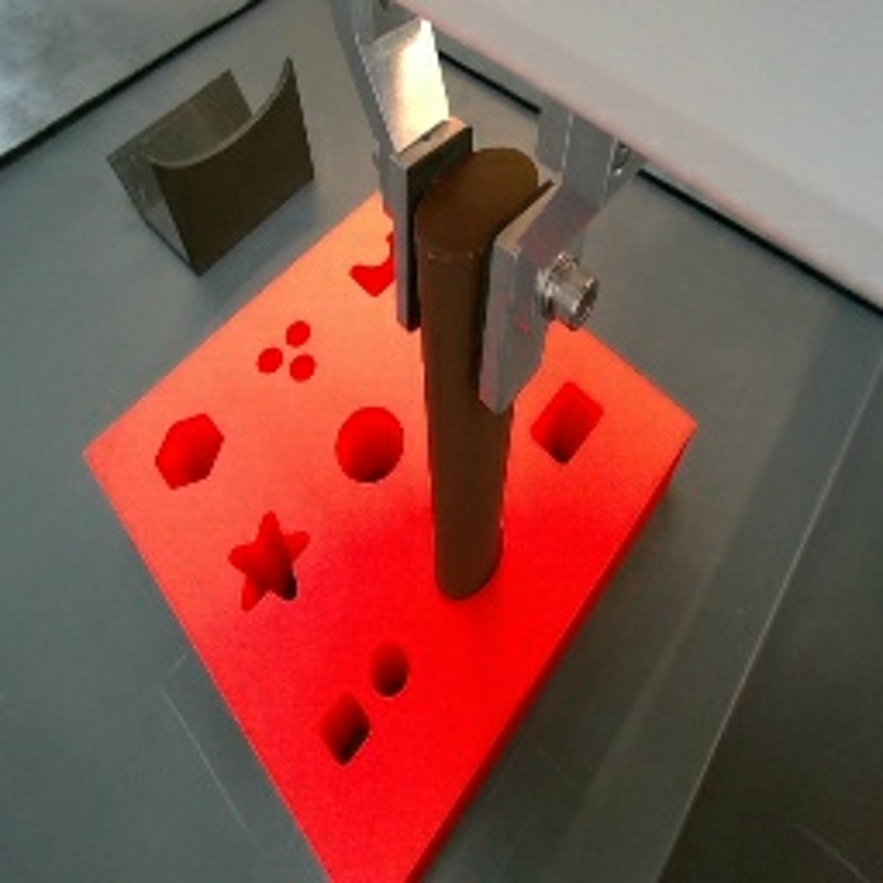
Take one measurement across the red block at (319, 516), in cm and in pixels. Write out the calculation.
Real size ~ 23.6 cm
Endpoints: (139, 402), (550, 663)
Size in pixels = sqrt((550 - 139)**2 + (663 - 402)**2) = 487 px
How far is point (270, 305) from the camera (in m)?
0.320
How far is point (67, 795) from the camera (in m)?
0.258
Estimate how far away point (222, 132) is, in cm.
46.2
